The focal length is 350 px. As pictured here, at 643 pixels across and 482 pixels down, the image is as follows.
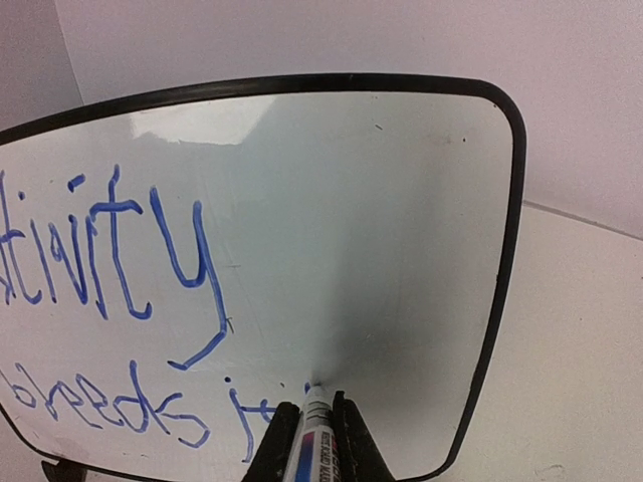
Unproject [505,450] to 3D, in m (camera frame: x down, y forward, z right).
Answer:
(0.150, 0.195, 0.139)

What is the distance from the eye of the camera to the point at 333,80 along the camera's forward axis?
10.2cm

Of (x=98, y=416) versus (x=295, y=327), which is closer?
(x=295, y=327)

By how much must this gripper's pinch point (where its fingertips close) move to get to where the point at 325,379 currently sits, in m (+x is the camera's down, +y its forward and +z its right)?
(0.007, 0.048, 0.002)

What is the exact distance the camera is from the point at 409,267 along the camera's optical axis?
0.124 m

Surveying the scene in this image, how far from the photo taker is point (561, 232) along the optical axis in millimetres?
348

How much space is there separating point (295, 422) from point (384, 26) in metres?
0.401

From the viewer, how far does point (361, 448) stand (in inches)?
2.70

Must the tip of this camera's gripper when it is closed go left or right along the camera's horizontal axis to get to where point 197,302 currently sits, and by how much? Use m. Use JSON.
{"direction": "left", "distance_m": 0.048}

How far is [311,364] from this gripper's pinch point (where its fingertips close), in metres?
0.045

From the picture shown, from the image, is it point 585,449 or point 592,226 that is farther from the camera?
point 592,226

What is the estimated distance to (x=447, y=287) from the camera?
126 mm

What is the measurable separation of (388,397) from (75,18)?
2.540 feet

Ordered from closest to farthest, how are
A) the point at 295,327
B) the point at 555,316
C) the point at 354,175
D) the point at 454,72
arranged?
the point at 354,175
the point at 295,327
the point at 555,316
the point at 454,72

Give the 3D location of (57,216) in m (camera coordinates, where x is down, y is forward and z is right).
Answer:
(-0.012, 0.116, -0.106)

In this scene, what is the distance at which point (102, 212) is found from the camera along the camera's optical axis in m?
0.116

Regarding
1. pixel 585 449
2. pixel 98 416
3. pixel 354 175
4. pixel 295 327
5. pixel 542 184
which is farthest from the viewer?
pixel 542 184

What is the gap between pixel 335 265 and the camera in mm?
123

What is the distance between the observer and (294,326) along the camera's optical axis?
13.3 centimetres

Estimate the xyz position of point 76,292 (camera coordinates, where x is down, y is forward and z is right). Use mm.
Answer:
(22, 129, -106)

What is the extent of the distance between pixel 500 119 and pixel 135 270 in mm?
148

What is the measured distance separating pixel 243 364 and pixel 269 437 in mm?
69

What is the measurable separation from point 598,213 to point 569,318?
222mm

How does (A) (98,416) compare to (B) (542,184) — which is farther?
(B) (542,184)

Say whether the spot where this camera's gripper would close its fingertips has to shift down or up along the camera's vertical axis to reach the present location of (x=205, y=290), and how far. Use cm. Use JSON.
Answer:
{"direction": "up", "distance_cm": 3.3}

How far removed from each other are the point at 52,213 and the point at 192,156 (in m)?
0.070

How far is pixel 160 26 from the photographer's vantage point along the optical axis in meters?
0.432
